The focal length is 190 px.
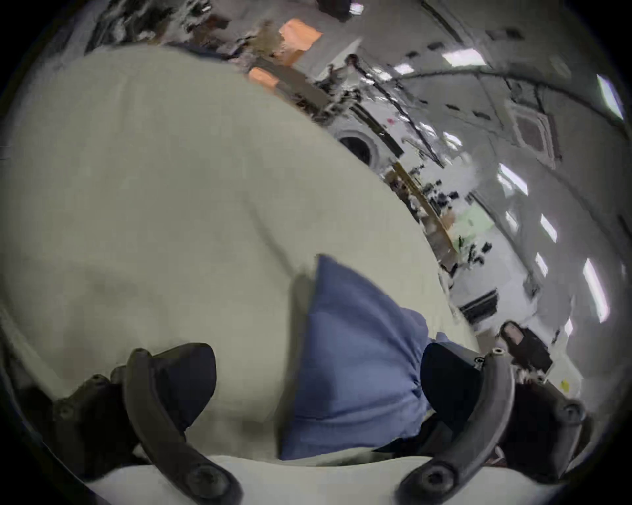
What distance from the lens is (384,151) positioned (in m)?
1.281

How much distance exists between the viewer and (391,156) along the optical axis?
4.305 ft

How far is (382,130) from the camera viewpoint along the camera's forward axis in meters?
1.261

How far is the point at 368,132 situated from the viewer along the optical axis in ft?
3.942
